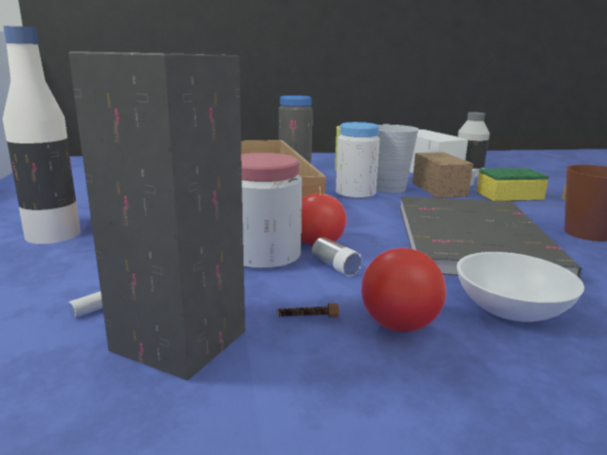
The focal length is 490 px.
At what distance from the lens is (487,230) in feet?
1.885

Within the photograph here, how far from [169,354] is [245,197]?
185mm

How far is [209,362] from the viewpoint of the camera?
0.348 m

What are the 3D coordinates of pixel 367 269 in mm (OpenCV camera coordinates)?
(51, 34, 386)

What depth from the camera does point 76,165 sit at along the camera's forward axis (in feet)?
3.069

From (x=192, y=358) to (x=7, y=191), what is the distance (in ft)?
1.939

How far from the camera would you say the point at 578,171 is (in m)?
0.630

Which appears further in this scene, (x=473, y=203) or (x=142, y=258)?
(x=473, y=203)

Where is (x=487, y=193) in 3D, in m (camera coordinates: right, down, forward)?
(0.292, -0.054, 0.772)

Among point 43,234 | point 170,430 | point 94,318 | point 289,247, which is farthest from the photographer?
point 43,234

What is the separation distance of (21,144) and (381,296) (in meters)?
0.414

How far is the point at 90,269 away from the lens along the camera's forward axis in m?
0.491

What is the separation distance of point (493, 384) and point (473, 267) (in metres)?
0.149

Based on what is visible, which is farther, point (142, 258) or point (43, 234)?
point (43, 234)

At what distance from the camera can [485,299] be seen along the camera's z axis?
0.397 meters

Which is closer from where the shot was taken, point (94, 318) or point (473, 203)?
point (94, 318)

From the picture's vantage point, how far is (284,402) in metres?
0.310

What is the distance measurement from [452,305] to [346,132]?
0.363 metres

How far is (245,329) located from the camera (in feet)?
1.264

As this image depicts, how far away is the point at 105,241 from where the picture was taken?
0.322 meters

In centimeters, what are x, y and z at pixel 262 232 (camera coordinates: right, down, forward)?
(-4.1, 0.5, 47.8)

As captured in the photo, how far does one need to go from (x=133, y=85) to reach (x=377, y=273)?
0.703 ft

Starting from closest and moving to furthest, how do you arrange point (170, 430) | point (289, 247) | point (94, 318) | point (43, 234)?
point (170, 430) < point (94, 318) < point (289, 247) < point (43, 234)
